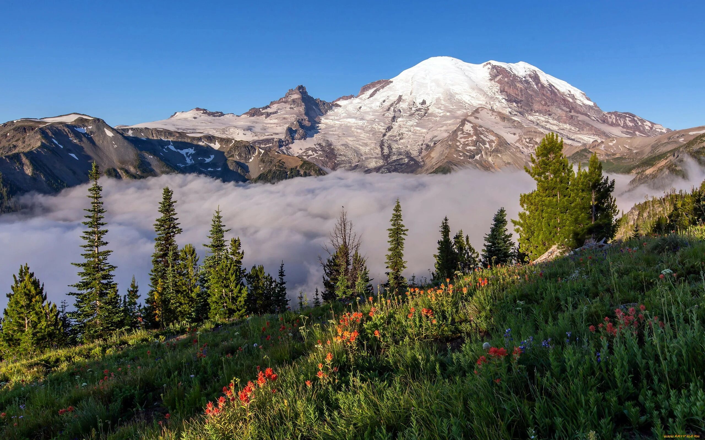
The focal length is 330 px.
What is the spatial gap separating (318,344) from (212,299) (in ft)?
150

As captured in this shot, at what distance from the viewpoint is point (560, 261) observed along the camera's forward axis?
833 centimetres

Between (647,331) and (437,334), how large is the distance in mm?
2607

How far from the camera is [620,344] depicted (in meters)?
2.66

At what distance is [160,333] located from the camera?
43.1ft

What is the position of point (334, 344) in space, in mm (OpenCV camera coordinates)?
(-253, 1759, 4613)

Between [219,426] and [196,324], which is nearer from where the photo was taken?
[219,426]

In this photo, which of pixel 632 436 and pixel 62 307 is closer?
pixel 632 436

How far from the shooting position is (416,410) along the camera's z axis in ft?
9.17

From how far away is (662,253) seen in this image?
6.41m

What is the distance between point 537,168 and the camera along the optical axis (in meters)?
37.3

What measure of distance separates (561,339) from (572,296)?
1967 mm

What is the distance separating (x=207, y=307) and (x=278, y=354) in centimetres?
5284

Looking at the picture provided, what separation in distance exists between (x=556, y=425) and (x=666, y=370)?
0.90m

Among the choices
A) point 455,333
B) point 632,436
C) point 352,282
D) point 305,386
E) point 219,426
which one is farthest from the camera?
point 352,282

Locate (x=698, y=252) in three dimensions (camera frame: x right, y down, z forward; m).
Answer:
(5.59, 0.52, 5.31)

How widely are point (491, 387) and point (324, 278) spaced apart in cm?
6594

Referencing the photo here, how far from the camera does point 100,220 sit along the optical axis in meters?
41.7

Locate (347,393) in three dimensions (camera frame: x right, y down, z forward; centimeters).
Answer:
(-5, 178, 338)

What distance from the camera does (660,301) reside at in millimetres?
3646

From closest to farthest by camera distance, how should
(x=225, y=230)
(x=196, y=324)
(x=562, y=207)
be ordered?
1. (x=196, y=324)
2. (x=562, y=207)
3. (x=225, y=230)

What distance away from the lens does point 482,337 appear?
15.0 ft

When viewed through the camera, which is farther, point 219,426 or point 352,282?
point 352,282
